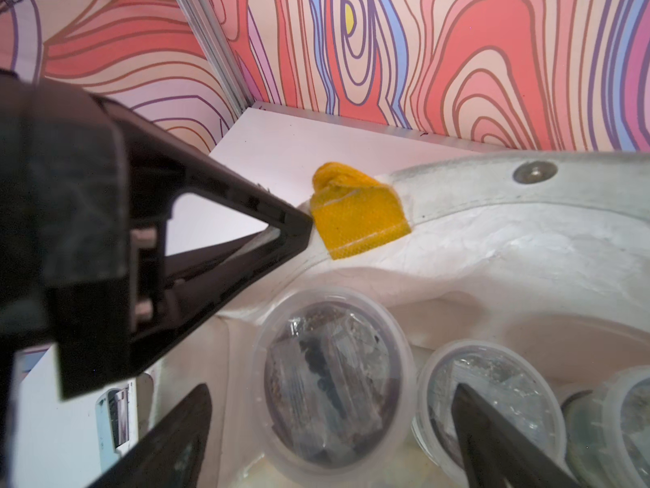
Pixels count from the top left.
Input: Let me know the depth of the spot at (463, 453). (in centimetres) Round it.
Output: The distance from the camera to the spot at (463, 453) is 9 centimetres.
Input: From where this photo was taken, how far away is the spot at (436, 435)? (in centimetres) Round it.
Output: The spot at (436, 435) appears at a camera distance of 15 centimetres.
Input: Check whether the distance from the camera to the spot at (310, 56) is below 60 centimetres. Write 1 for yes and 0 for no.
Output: 1
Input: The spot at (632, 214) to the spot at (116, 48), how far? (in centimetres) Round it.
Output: The spot at (632, 214) and the spot at (116, 48) are 59 centimetres apart.
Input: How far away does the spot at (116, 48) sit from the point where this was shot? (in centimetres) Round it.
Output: Relative to the camera, the spot at (116, 48) sits at a depth of 41 centimetres.
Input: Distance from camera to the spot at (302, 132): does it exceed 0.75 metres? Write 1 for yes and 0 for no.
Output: 0
